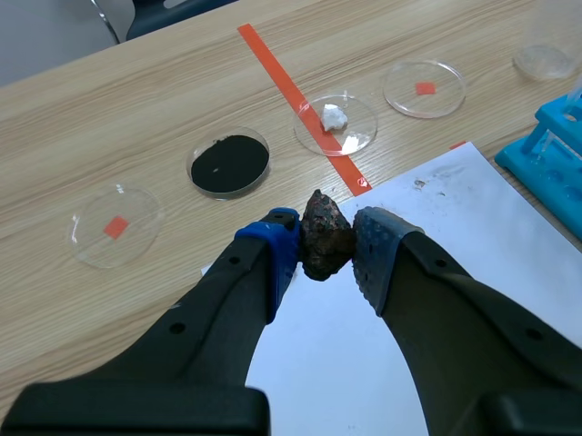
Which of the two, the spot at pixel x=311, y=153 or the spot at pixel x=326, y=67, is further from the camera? spot at pixel x=326, y=67
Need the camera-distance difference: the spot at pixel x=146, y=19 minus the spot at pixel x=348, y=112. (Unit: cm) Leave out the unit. 63.4
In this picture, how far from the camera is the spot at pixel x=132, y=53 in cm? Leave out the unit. 48.8
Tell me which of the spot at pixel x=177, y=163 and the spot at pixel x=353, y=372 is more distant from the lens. spot at pixel x=177, y=163
